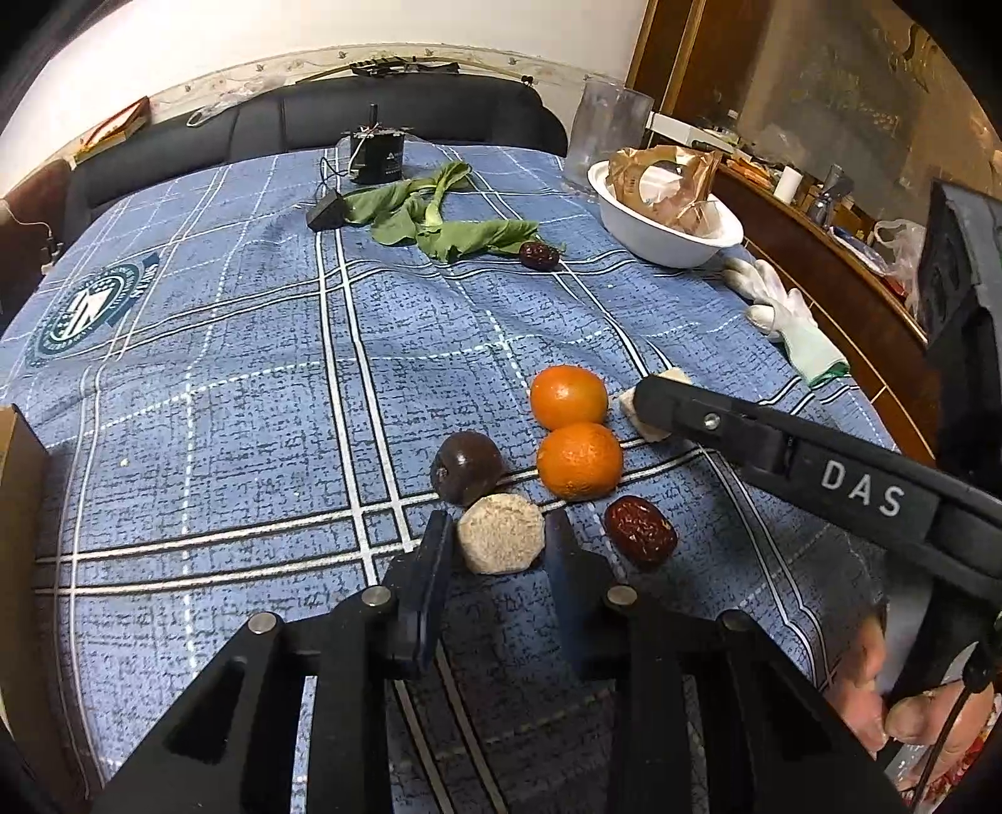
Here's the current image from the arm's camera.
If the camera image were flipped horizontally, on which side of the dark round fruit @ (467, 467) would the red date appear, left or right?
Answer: left
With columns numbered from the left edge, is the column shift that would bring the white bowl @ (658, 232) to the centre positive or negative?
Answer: negative
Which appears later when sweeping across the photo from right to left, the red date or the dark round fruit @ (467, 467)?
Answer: the dark round fruit
